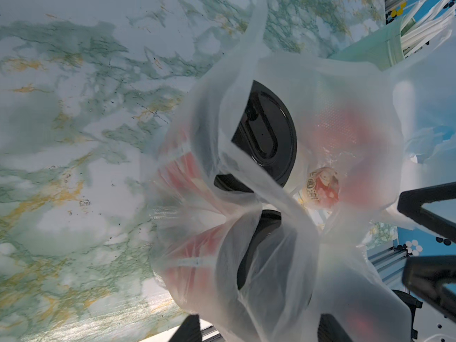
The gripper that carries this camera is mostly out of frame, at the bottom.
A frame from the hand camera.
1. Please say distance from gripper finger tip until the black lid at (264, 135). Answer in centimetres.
roughly 11.9 cm
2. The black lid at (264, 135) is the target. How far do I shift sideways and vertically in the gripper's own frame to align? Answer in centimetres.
0.7 cm to the right / 4.6 cm up
